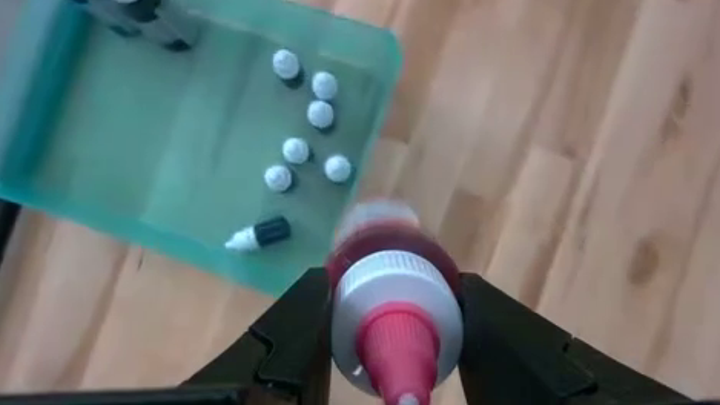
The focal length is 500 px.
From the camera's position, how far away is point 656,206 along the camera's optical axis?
376 millimetres

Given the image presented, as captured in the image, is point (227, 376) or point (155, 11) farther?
point (155, 11)

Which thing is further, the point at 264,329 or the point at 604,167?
the point at 604,167

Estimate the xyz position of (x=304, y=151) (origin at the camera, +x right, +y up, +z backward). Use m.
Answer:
(-0.041, 0.038, -0.374)

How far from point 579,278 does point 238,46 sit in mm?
320

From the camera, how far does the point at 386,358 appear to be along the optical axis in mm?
79

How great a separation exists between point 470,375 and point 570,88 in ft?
1.148

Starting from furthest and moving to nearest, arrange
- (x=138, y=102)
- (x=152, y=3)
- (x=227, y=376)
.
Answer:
1. (x=138, y=102)
2. (x=152, y=3)
3. (x=227, y=376)

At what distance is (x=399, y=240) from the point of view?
0.101m

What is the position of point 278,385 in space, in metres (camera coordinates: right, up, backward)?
(-0.010, -0.022, -0.060)

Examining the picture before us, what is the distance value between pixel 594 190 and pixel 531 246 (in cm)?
6.4

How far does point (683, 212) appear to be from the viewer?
1.229 ft

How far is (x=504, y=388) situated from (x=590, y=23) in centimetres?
39.0

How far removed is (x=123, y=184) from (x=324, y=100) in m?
0.173

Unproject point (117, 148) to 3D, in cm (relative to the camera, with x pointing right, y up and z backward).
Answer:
(-19.3, 4.3, -39.6)

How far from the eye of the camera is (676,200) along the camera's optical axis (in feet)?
1.232

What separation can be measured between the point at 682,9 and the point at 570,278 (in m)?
0.233

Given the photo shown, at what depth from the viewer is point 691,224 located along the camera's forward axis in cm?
37.4

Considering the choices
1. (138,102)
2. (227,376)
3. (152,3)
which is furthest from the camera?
(138,102)

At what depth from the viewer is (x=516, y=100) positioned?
386mm

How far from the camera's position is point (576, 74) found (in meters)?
0.385

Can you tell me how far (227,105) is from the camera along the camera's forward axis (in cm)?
39.4
